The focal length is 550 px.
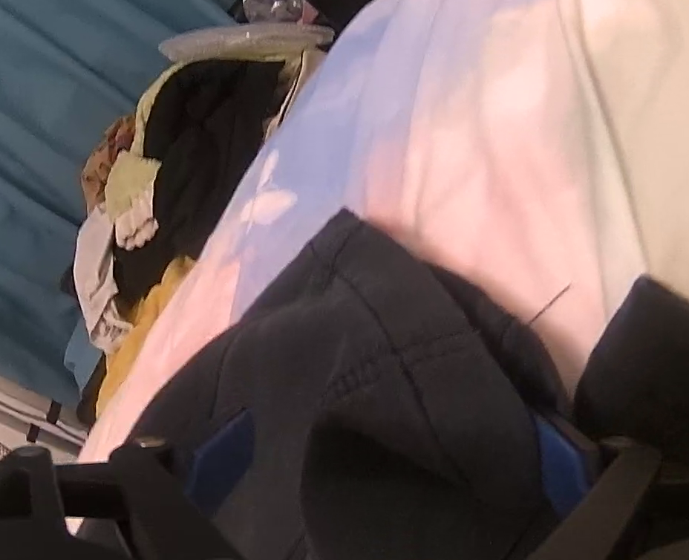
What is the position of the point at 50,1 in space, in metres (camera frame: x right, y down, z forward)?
(-0.715, -0.662, 1.068)

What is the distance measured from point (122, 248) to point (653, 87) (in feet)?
3.099

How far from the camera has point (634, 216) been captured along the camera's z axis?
0.543 feet

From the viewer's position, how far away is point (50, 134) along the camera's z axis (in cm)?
118.4

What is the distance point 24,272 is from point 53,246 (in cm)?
10.5

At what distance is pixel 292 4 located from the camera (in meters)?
1.116

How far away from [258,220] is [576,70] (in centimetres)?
22.2

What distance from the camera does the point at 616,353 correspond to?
0.128 m

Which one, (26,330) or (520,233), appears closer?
(520,233)

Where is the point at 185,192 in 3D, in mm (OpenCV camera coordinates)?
(-252, -138, 847)

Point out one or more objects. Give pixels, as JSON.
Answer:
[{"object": "garment", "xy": [384, 370]}]

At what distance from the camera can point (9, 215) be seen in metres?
1.194

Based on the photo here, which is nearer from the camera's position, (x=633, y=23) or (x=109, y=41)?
(x=633, y=23)

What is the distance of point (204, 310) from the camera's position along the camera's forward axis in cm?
37.7

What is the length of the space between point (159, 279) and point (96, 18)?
2.302 feet

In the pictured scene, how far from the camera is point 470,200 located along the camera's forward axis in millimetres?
227

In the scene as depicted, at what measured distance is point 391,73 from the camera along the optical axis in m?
0.325

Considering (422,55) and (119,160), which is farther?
(119,160)
